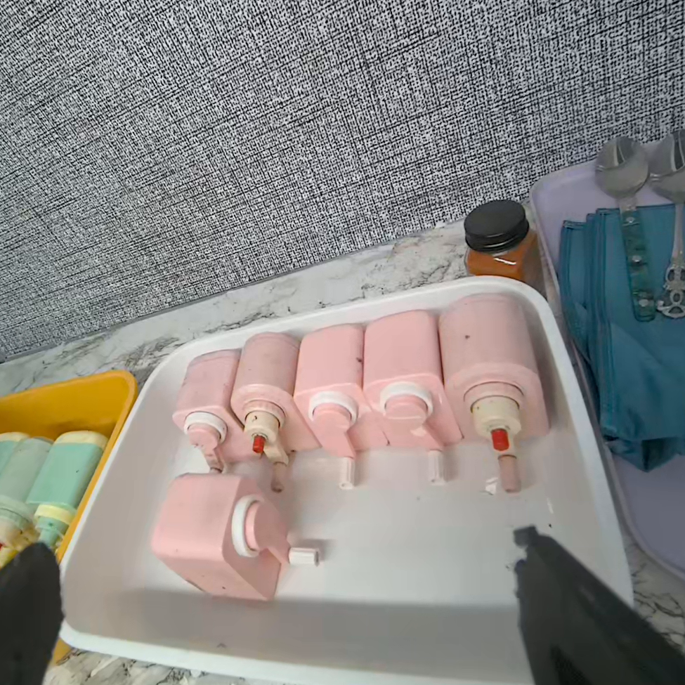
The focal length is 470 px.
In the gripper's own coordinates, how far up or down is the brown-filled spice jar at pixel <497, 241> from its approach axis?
Down 26mm.
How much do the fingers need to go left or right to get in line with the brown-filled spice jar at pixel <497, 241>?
Right 151mm.
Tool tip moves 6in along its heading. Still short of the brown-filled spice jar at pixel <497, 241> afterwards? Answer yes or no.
Yes.
